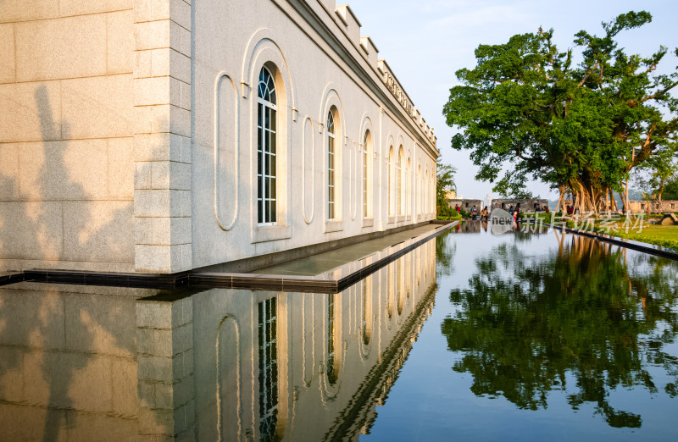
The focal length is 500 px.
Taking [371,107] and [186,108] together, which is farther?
[371,107]

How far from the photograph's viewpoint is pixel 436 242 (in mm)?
19812

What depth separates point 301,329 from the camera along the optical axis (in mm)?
5320

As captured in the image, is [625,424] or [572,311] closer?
[625,424]

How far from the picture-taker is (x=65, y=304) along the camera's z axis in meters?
6.57

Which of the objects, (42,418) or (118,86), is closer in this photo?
(42,418)

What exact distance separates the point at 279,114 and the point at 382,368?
8.53 m

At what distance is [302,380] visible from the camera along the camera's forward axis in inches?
149

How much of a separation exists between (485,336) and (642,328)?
1.97 m

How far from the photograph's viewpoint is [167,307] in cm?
640

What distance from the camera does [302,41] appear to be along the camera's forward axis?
512 inches

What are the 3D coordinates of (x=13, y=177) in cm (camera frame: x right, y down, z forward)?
(-598, -80, 915)

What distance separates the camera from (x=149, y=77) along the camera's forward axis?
25.5 feet

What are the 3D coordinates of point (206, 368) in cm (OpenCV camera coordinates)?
(-107, 119, 401)

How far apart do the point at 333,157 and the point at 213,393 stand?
1311 centimetres

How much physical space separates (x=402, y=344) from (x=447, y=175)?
168 feet

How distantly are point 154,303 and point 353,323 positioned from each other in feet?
9.27

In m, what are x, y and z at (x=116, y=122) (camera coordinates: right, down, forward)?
(-3.76, -1.67, 8.43)

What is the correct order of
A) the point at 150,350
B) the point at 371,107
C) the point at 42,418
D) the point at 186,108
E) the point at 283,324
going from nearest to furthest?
the point at 42,418 → the point at 150,350 → the point at 283,324 → the point at 186,108 → the point at 371,107

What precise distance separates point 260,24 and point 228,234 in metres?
4.62

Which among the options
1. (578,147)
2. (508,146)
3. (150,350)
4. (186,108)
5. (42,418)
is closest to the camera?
(42,418)

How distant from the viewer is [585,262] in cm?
1270

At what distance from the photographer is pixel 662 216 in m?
46.7
